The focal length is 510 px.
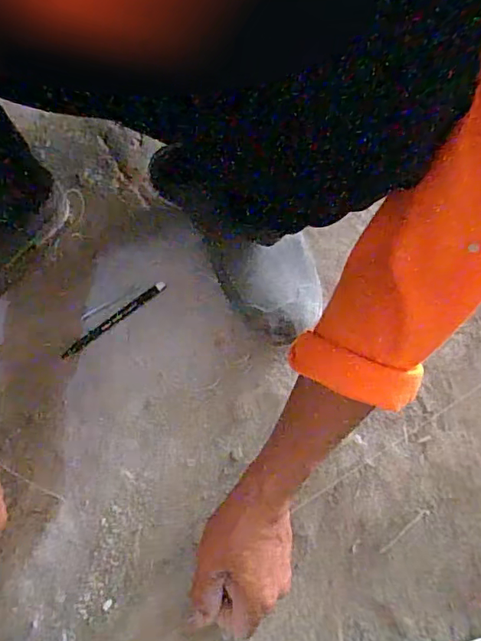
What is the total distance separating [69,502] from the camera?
499mm

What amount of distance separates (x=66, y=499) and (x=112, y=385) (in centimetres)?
12.2

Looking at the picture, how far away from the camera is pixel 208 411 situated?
53.9 cm

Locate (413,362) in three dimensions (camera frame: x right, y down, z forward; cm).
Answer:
(11.9, 2.9, 35.3)

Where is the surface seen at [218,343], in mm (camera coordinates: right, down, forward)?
(-24, 26, 574)

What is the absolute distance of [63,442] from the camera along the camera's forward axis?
0.526 m

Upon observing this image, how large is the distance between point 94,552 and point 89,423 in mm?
125

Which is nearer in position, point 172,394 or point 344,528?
point 344,528

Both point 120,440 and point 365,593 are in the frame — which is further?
point 120,440

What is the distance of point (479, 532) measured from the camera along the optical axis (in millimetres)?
485

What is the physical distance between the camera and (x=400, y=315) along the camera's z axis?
33.5cm

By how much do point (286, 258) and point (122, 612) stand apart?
38.2 centimetres

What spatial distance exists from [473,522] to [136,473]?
0.327 metres

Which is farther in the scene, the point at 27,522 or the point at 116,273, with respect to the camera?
the point at 116,273

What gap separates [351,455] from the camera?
1.677 feet

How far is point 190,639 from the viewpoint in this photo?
0.442 meters

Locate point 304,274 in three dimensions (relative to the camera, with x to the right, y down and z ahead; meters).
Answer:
(0.071, -0.051, 0.571)

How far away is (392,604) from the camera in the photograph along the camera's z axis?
455mm

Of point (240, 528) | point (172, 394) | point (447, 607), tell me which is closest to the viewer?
point (240, 528)

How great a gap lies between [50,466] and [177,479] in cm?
12.8

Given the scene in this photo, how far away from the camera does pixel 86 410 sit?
1.775 feet

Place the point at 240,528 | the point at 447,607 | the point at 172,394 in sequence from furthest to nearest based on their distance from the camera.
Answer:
the point at 172,394
the point at 447,607
the point at 240,528

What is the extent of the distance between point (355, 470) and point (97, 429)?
264 millimetres
